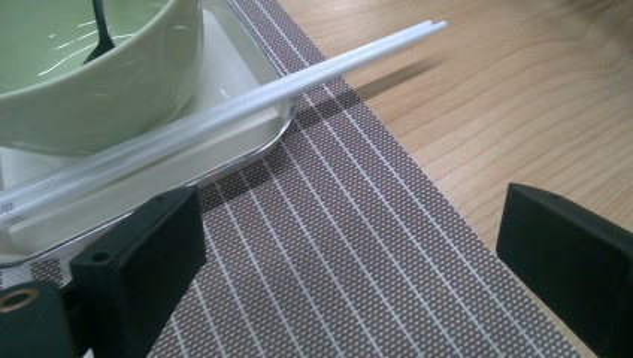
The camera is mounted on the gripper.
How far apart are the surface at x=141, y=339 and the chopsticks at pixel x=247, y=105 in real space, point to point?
0.106 m
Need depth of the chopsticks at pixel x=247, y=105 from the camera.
0.147 m
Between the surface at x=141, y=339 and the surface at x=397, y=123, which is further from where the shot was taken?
the surface at x=397, y=123
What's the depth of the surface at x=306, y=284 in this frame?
0.135 m
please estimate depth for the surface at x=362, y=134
0.168 m
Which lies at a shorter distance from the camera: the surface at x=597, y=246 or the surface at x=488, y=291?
the surface at x=597, y=246
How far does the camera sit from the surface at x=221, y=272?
0.138 m
